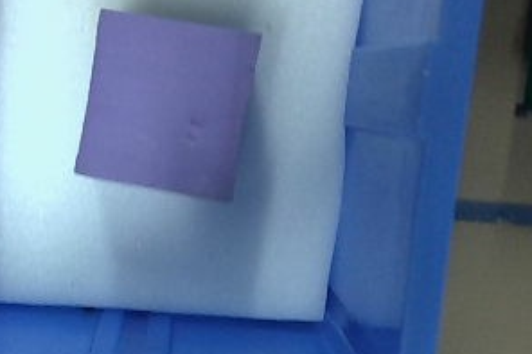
<question>depth from camera for the purple foam cube near (171, 105)
I need it in millimeters. Roughly is fine.</question>
<answer>Looks like 292 millimeters.</answer>
<question>Before I do anything, I need to know how wide the purple foam cube near (171, 105) is. I need it in millimeters. Roughly is fine.</question>
<answer>Around 55 millimeters across.</answer>
